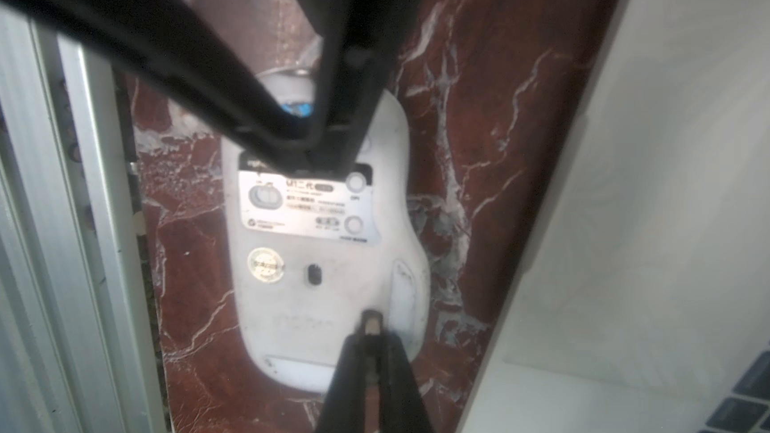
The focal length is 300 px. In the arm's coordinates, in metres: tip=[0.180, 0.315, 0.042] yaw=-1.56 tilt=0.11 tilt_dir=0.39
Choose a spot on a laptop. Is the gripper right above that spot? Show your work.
Laptop: at (646, 350)
Going straight down, the gripper lands at: (375, 275)
Offset right in the picture ≈ 0.106 m
Offset up in the picture ≈ -0.018 m
Picture right, in the arm's axes = (cos(yaw), sin(yaw)) = (cos(-1.56), sin(-1.56)) = (0.011, -1.000)
Picture up, in the arm's axes = (-sin(yaw), cos(yaw)) = (1.000, 0.011)
Move = offset right × picture right + offset up × picture up = 0.106 × (0.011, -1.000) + (-0.018) × (1.000, 0.011) = (-0.017, -0.106) m
Goal = tip + move = (0.180, 0.315) + (-0.017, -0.106) = (0.163, 0.209) m
Length of the move = √((-0.017)² + (-0.106)²) = 0.107 m
Lined up (within 0.02 m)? 0.107 ≥ 0.02, so no
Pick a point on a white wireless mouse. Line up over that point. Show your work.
White wireless mouse: at (325, 248)
Going straight down, the gripper lands at: (375, 275)
Offset right in the picture ≈ -0.014 m
Offset up in the picture ≈ 0.032 m
Picture right, in the arm's axes = (cos(yaw), sin(yaw)) = (cos(-1.56), sin(-1.56)) = (0.011, -1.000)
Picture up, in the arm's axes = (-sin(yaw), cos(yaw)) = (1.000, 0.011)
Move = offset right × picture right + offset up × picture up = -0.014 × (0.011, -1.000) + 0.032 × (1.000, 0.011) = (0.032, 0.014) m
Goal = tip + move = (0.180, 0.315) + (0.032, 0.014) = (0.212, 0.329) m
Length of the move = √(0.032² + 0.014²) = 0.035 m
Already lined up (within 0.02 m)? 0.035 ≥ 0.02, so no
